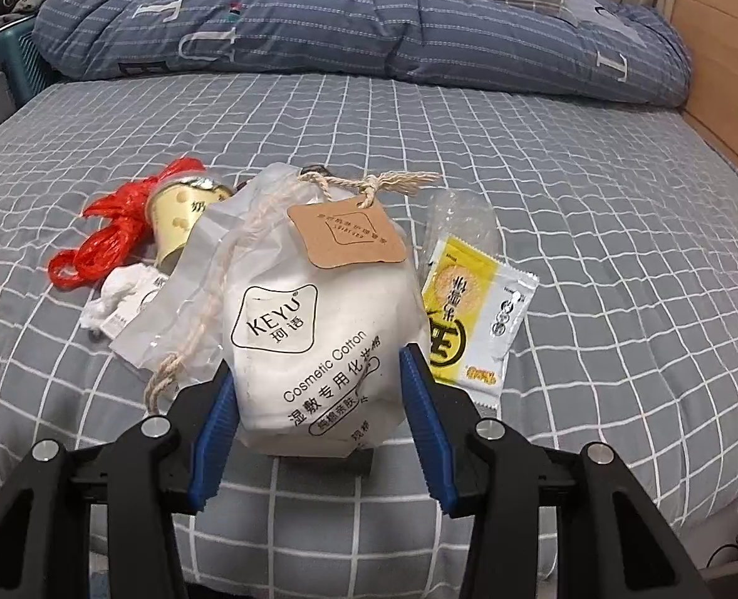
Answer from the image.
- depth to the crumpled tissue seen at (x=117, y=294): 10 inches.
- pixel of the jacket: Not found.
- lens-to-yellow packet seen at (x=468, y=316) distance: 11 inches.
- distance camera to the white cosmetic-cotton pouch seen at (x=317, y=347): 4 inches.
